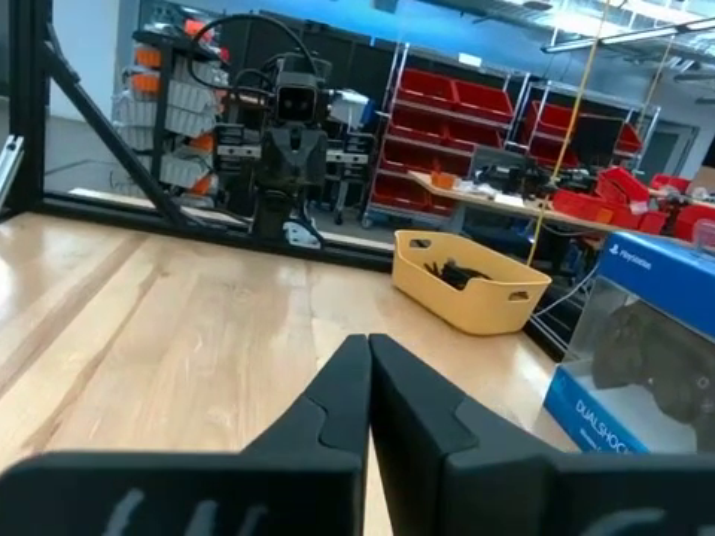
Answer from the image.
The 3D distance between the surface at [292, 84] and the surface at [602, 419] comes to 43.4 cm.
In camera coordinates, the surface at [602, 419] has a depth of 41.3 cm.
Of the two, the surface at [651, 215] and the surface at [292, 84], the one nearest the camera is the surface at [292, 84].
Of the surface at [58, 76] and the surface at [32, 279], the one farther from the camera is the surface at [58, 76].
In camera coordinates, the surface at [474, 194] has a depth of 257.6 cm.
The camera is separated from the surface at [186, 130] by 253.2 cm.
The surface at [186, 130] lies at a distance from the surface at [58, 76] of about 206.1 cm.
